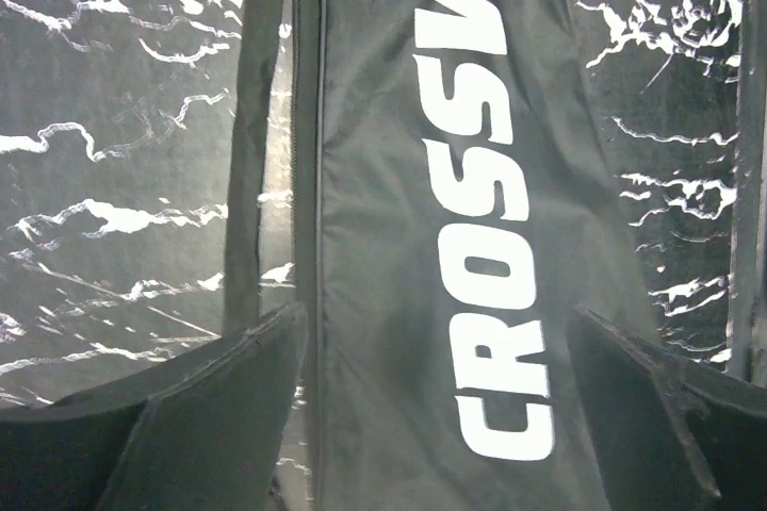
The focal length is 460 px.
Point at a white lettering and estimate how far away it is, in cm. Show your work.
Location: (455, 114)
Endpoints: (420, 93), (509, 106)
Size in the image = sqrt((509 - 420)**2 + (106 - 93)**2) = 90 px
Physical size ~ 5.1 cm
Distance = focal length * physical size / size in the image = 460 * 5.1 / 90 = 26.1 cm
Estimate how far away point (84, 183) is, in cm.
22.4
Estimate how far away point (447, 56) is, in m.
0.252
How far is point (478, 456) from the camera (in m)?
0.276
